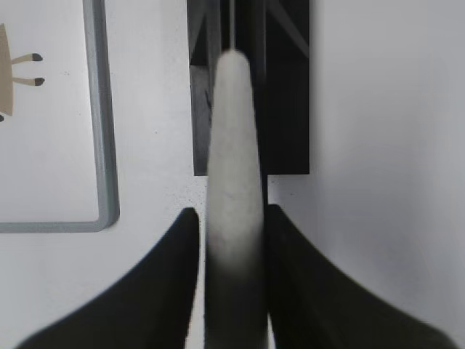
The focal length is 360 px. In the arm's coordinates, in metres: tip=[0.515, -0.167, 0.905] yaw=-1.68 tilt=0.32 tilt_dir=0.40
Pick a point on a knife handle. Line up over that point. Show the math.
Knife handle: at (234, 181)
Where the gripper would land: (230, 236)
Error right in the picture ≈ 0.004 m
Error up in the picture ≈ 0.023 m
Picture right, in the arm's axes = (cos(yaw), sin(yaw)) = (cos(-1.68), sin(-1.68)) = (-0.109, -0.994)
Picture up, in the arm's axes = (-sin(yaw), cos(yaw)) = (0.994, -0.109)
Move = error right * picture right + error up * picture up = 0.004 * (-0.109, -0.994) + 0.023 * (0.994, -0.109) = (0.022, -0.006) m
Goal = tip + move = (0.515, -0.167) + (0.022, -0.006) = (0.537, -0.173) m
Distance to move = sqrt(0.022^2 + (-0.006)^2) = 0.023 m
Lined up already (within 0.02 m)? 0.023 >= 0.02, so no
